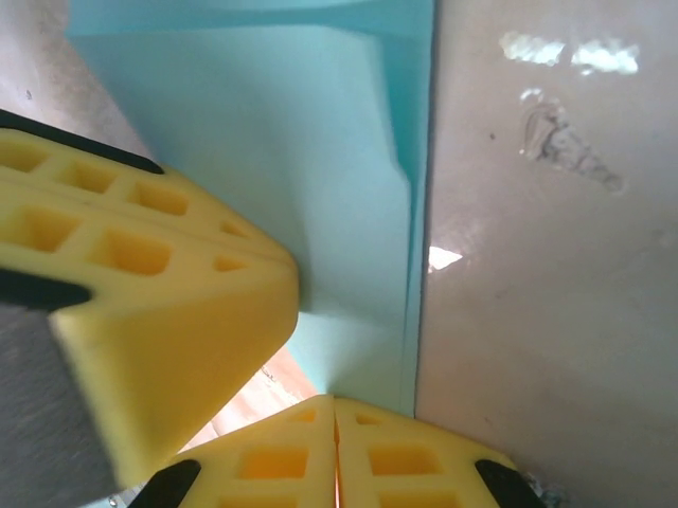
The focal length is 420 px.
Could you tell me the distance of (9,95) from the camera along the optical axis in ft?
0.549

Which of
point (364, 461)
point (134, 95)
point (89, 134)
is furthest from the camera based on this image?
point (89, 134)

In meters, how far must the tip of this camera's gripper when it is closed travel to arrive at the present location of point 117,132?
0.097

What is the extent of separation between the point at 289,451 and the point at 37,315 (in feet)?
0.143

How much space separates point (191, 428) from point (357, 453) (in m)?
0.026

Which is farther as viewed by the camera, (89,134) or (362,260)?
(89,134)

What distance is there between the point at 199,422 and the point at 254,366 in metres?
0.013

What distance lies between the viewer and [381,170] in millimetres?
62

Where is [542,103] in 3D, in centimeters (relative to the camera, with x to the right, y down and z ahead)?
(2.2, -1.7, 4.6)

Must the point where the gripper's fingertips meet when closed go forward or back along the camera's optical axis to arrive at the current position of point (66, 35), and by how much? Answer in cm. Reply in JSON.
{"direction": "forward", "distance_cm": 2.2}

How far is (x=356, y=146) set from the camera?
6.4 cm

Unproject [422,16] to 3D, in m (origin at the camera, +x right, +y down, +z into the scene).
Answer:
(0.010, -0.030, 0.051)

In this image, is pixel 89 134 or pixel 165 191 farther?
pixel 89 134

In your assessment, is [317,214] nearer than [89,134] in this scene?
Yes

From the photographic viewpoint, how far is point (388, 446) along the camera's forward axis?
70mm

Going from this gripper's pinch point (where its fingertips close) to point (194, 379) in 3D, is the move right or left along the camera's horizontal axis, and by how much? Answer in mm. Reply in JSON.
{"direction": "left", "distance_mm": 22}

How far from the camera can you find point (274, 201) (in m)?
0.081

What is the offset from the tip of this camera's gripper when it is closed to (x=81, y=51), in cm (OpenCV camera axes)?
(-7.1, -9.2, 1.9)

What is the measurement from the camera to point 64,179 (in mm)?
70

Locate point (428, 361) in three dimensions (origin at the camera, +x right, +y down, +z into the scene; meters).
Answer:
(0.015, 0.017, 0.069)

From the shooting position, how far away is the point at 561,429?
57 mm

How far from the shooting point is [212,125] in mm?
85

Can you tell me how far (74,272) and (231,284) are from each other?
0.022 meters

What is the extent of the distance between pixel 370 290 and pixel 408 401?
22mm

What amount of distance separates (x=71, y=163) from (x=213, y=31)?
0.035 metres

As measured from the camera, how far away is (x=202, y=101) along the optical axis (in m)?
0.085

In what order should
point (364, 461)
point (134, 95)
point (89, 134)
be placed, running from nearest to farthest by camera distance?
point (364, 461), point (134, 95), point (89, 134)
